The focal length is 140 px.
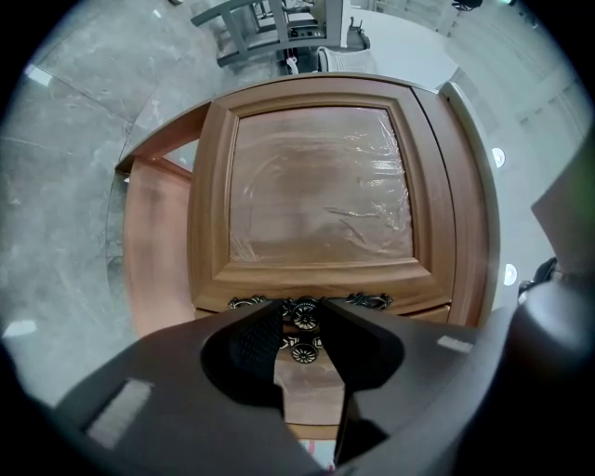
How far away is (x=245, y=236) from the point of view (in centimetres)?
12.4

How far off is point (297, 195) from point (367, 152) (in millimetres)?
84

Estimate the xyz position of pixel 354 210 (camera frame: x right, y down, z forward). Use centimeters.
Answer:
(4.8, -1.9, 11.6)

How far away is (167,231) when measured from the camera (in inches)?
12.37

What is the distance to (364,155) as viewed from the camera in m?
0.119

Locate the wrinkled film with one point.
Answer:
[321,200]

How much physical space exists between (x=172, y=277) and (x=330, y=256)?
46.0 cm

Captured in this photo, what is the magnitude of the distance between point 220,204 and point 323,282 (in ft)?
0.398

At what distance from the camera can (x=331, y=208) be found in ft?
0.387

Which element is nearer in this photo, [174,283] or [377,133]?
[377,133]

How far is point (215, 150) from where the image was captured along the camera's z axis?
0.133m

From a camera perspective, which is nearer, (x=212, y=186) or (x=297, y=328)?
(x=297, y=328)

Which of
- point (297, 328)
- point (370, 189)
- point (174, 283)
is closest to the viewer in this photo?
point (297, 328)

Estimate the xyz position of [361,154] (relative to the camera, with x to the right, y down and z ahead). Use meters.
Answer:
(0.060, -0.076, 0.120)

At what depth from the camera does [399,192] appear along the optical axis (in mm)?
115

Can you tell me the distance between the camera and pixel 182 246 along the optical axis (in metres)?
0.366

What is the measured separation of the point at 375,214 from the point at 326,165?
0.062 meters

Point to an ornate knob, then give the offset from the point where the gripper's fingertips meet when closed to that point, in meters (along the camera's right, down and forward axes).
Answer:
[304, 313], offset (-0.004, 0.007, -0.013)

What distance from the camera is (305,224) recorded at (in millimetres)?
119
